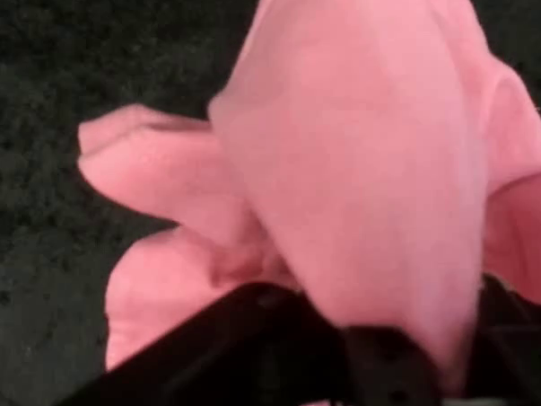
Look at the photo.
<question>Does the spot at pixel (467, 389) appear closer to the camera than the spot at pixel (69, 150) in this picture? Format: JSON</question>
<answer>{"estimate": true}</answer>
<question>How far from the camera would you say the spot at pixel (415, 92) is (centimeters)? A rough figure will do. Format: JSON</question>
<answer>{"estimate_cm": 13}</answer>
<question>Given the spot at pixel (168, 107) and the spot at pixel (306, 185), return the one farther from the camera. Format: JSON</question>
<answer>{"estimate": "spot at pixel (168, 107)"}</answer>
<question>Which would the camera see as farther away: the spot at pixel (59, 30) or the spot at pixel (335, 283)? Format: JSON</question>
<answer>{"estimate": "spot at pixel (59, 30)"}</answer>
